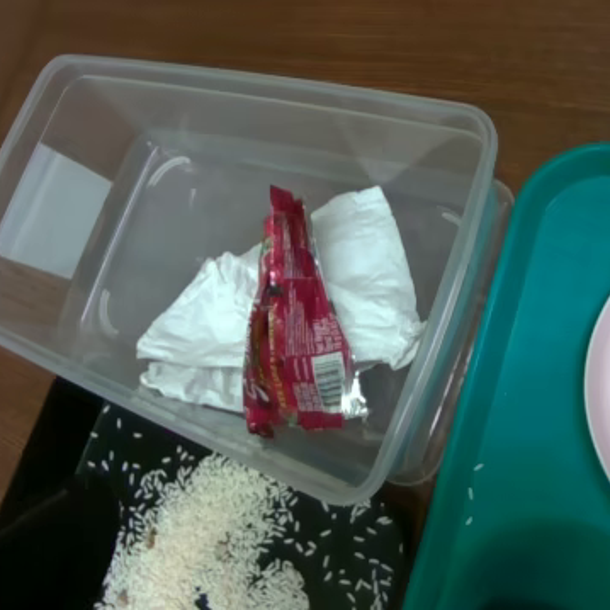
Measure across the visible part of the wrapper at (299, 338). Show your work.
True span ≈ 12.4 cm
Endpoints: (299, 199), (299, 425)
Span in the image = 425 - 199 = 226 px
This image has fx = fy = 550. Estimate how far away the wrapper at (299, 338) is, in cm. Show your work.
Depth = focal length × true span / span in the image = 550 × 12.4 / 226 = 30.2 cm
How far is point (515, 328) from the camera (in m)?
0.317
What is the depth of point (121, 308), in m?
0.419
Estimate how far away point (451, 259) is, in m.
0.236
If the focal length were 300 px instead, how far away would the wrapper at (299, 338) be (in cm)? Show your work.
Depth = focal length × true span / span in the image = 300 × 12.4 / 226 = 16.5 cm
